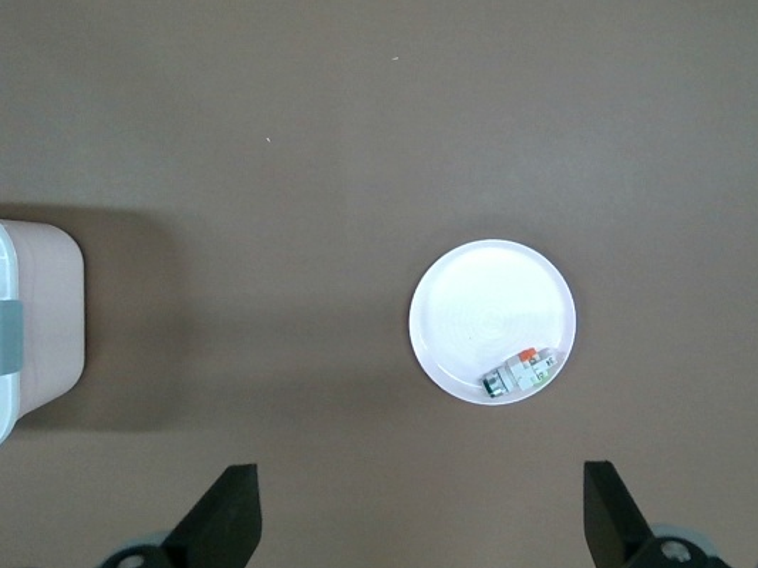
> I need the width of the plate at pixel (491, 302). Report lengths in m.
0.19 m
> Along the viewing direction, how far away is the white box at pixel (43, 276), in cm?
54 cm
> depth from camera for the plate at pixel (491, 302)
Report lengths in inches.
25 in
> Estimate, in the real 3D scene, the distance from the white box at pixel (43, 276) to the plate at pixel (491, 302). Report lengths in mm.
458 mm
